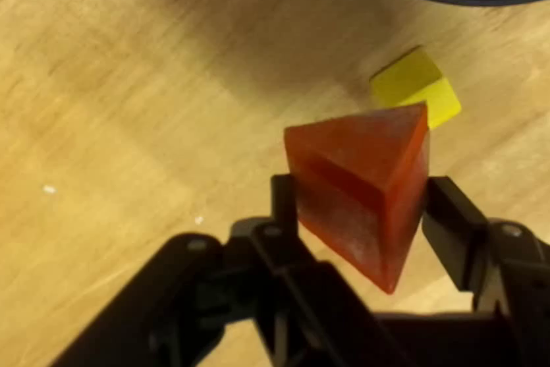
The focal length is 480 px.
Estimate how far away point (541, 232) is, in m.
0.30
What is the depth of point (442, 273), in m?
0.31
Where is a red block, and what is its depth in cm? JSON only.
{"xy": [348, 180], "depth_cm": 13.6}
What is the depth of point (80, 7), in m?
0.20
